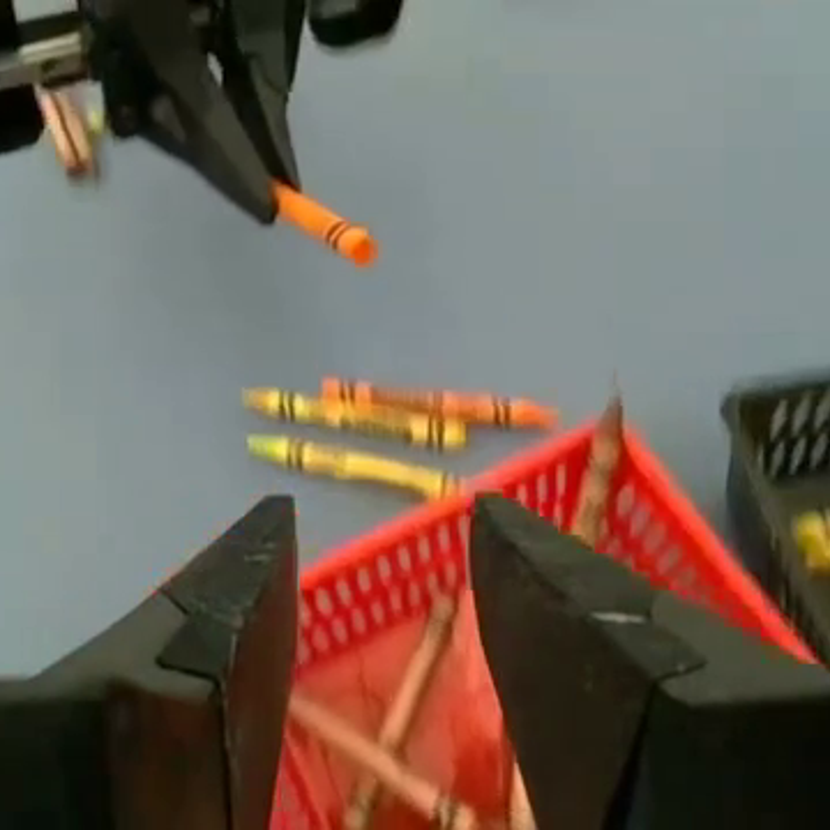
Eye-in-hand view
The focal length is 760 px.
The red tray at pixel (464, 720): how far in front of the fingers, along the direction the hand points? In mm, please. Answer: 97 millimetres
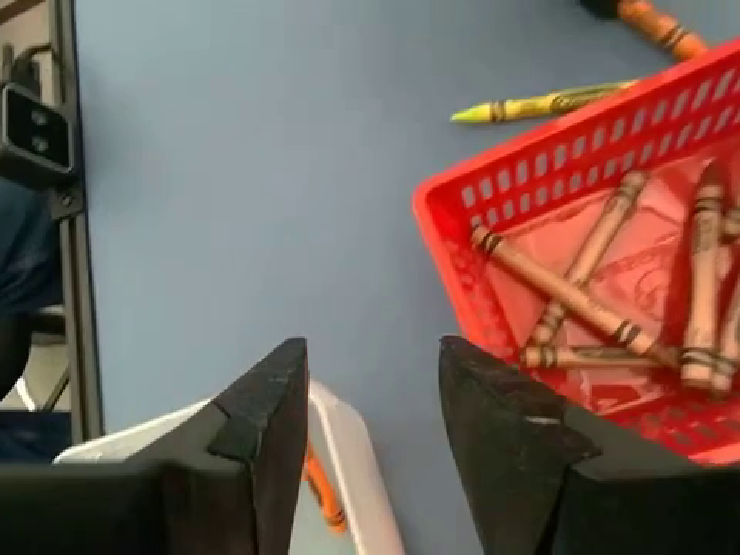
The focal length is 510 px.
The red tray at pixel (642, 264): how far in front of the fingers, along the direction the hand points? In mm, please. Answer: 95 millimetres
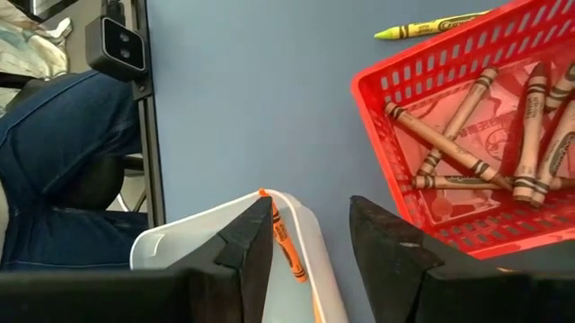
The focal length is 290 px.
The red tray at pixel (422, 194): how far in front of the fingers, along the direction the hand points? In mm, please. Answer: 82 millimetres
